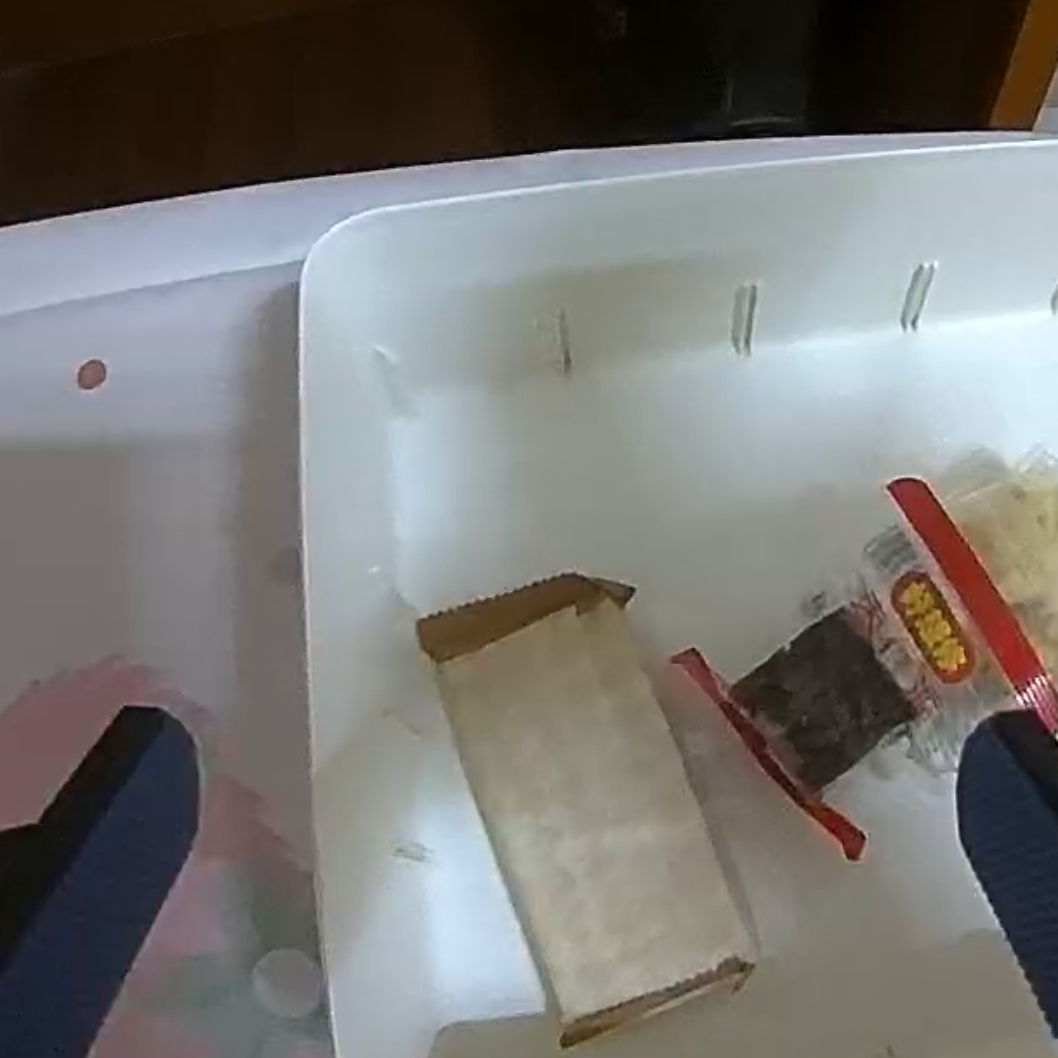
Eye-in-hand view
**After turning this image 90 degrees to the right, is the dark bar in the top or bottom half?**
Bottom

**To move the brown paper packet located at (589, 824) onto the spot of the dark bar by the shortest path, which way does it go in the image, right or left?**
Right

